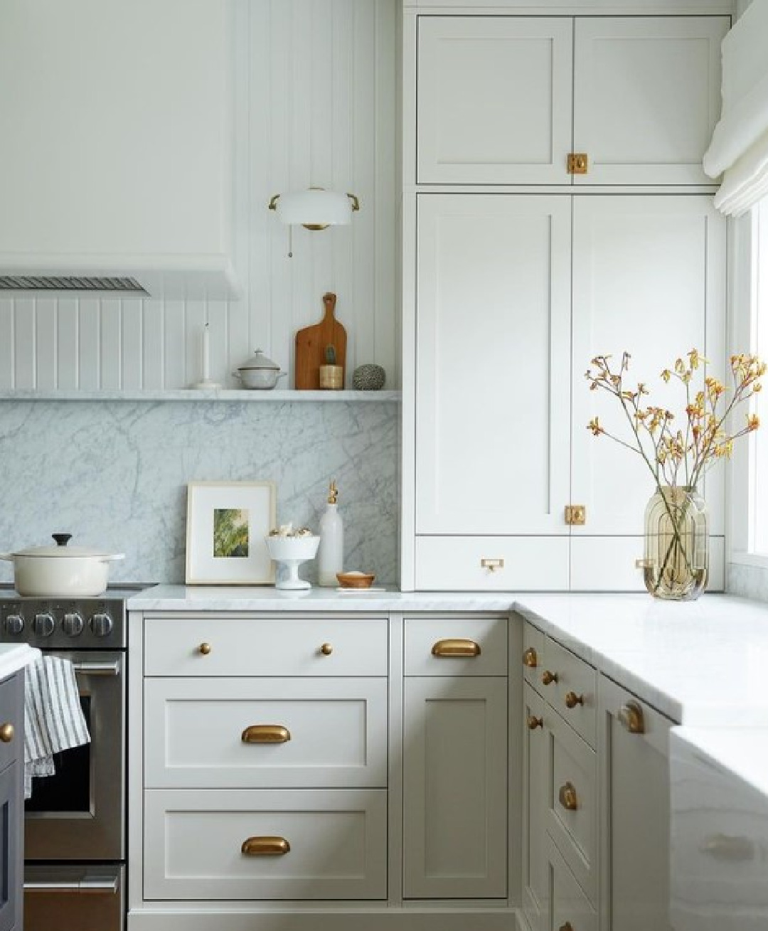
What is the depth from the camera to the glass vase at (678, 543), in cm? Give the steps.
Edges: (674, 487), (674, 600)
Actual size across the line of sight: about 28.9 cm
Apparent size = 600 - 487 = 113 px
Focal length: about 1070 px
Distance from the camera = focal length * actual size / apparent size = 1070 * 28.9 / 113 = 273.7 cm
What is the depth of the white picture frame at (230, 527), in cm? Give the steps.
Edges: (230, 481), (230, 585)
Actual size across the line of sight: about 33.6 cm
Apparent size = 585 - 481 = 104 px
Distance from the camera = focal length * actual size / apparent size = 1070 * 33.6 / 104 = 345.7 cm
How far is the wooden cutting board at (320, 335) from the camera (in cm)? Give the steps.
Edges: (323, 295), (321, 387)
Actual size across the line of sight: about 29.8 cm
Apparent size = sqrt((323 - 321)^2 + (387 - 295)^2) = 92 px
Distance from the camera = focal length * actual size / apparent size = 1070 * 29.8 / 92 = 346.6 cm
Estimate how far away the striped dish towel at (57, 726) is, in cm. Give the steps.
Edges: (30, 662), (30, 798)
Actual size across the line of sight: about 34.1 cm
Apparent size = 798 - 662 = 136 px
Distance from the camera = focal length * actual size / apparent size = 1070 * 34.1 / 136 = 268.3 cm
